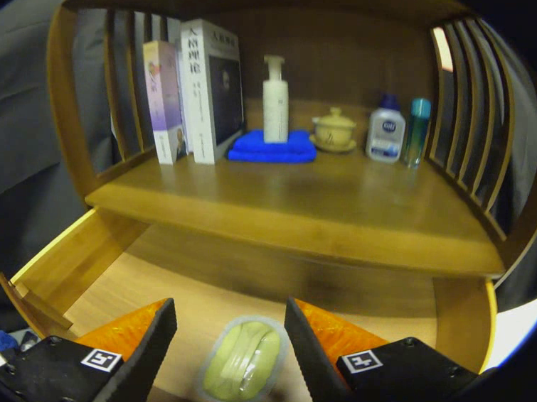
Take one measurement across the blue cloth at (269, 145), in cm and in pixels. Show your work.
Physical size ~ 12.8 cm
Edges: (232, 145), (314, 146)
Size in the image = sqrt((314 - 232)**2 + (146 - 145)**2) = 82 px
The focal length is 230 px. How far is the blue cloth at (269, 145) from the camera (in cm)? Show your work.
Distance from the camera = focal length * physical size / size in the image = 230 * 12.8 / 82 = 35.9 cm
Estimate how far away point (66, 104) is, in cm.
20.7
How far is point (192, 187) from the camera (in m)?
0.290
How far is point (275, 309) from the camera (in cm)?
23.8
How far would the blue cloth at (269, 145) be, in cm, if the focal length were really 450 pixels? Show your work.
Distance from the camera = focal length * physical size / size in the image = 450 * 12.8 / 82 = 70.2 cm
